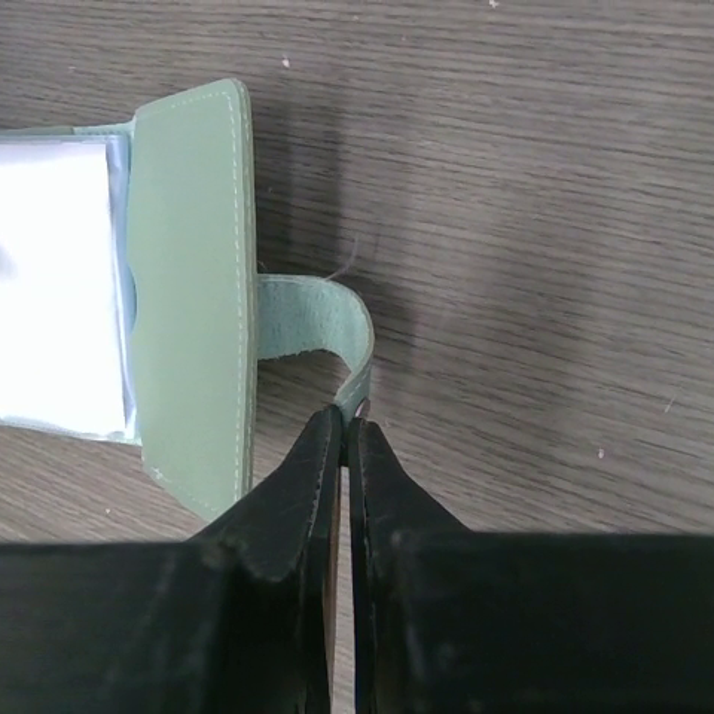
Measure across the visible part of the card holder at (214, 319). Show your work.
Physical span ≈ 11.7 cm
Opposite edges: (118, 124), (198, 513)
Apparent span = √((198 - 118)² + (513 - 124)²) = 397 px
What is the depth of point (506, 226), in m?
0.158
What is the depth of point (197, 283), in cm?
16.4
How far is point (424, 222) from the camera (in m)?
0.166
